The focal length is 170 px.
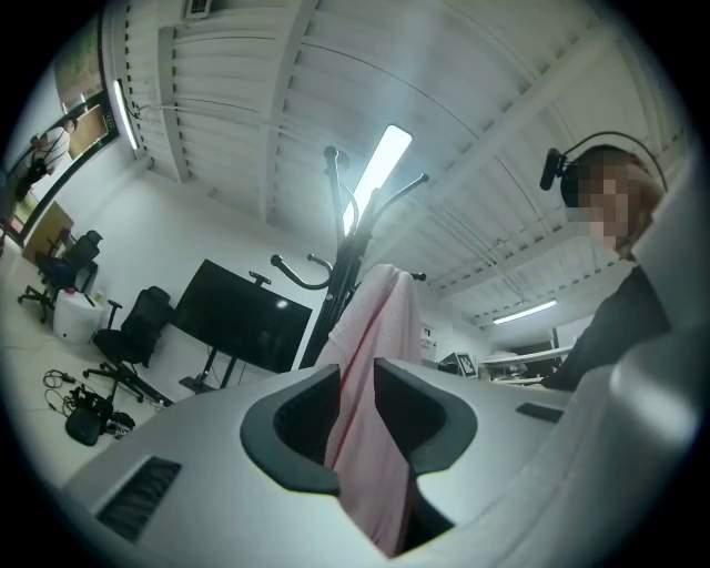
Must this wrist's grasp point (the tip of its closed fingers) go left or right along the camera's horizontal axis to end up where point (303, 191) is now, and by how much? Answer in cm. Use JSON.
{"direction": "left", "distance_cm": 66.4}

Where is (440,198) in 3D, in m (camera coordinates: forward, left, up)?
(1.356, -0.777, 0.764)

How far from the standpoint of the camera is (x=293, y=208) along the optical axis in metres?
2.143

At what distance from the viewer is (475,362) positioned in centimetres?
286.0

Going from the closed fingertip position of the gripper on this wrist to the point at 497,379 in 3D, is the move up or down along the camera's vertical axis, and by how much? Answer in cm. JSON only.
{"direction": "down", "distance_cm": 202.5}

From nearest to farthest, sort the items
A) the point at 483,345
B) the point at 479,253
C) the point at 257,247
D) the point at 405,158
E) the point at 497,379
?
the point at 405,158
the point at 479,253
the point at 257,247
the point at 497,379
the point at 483,345

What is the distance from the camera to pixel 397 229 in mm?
1899

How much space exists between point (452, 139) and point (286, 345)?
7.665ft

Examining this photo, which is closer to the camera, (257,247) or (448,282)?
(257,247)

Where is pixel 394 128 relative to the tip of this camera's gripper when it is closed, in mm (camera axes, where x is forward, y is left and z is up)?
(712, -230, 1013)

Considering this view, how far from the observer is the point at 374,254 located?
2321 millimetres

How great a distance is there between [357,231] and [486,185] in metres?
1.729

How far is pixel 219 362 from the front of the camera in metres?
1.342

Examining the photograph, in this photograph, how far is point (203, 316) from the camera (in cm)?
116.0

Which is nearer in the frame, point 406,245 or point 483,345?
point 406,245

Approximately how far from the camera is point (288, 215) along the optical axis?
228.2 centimetres

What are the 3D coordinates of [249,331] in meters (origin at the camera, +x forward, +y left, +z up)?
(1.325, 0.964, -0.453)

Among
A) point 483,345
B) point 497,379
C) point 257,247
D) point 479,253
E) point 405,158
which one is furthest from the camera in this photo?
point 483,345

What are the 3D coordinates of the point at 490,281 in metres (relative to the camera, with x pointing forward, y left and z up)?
(2.084, -1.979, -0.005)

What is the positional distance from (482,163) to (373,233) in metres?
1.478

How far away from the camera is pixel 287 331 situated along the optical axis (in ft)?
4.903

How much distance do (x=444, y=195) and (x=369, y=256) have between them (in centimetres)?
146.1

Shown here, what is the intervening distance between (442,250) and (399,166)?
1251 millimetres

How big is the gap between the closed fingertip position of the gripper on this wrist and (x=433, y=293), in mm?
3090

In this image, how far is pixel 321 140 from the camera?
1.318 m

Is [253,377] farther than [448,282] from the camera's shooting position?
No

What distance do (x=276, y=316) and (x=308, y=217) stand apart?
1448 mm
